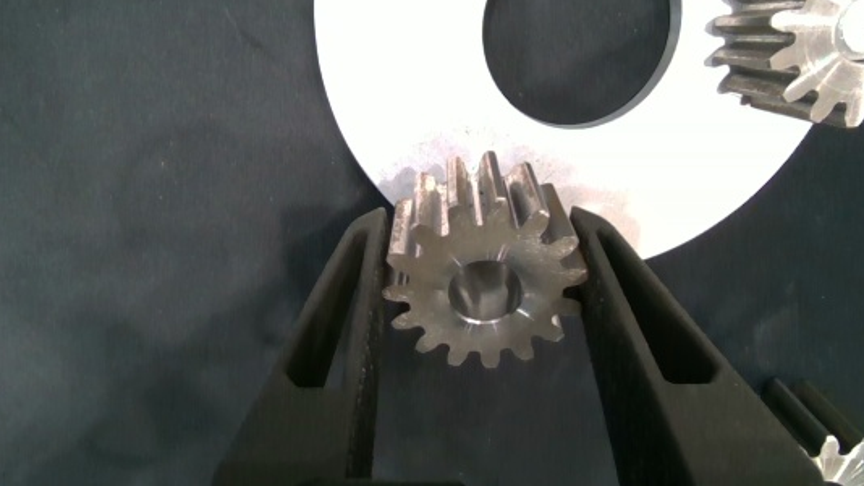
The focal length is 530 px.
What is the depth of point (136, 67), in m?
0.150
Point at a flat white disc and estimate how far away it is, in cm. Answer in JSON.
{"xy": [387, 89], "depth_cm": 14.4}
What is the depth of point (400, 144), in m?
0.150
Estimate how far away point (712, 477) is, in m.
0.063
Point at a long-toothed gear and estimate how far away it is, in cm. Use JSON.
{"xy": [834, 39], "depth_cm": 10.9}
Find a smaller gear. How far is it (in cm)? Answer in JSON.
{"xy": [479, 289], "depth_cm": 11.2}
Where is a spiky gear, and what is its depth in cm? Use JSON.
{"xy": [859, 477], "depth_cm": 15.6}
